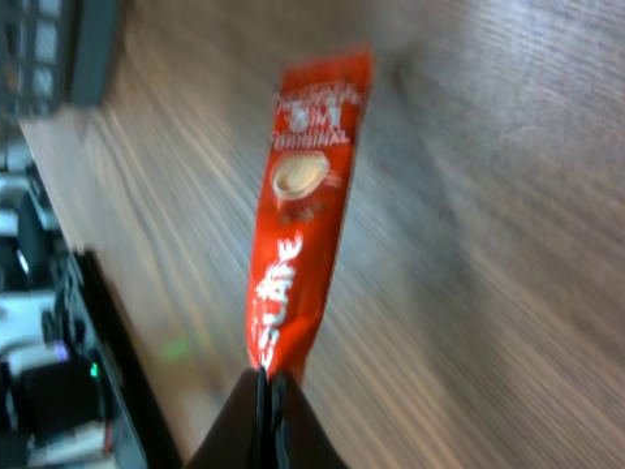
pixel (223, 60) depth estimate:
229 mm.
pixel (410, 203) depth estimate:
157 mm.
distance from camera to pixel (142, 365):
350 mm.
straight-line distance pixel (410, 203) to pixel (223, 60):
140 mm.
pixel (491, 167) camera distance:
136 mm.
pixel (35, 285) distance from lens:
2230 mm.
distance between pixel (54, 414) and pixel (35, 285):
2383 mm.
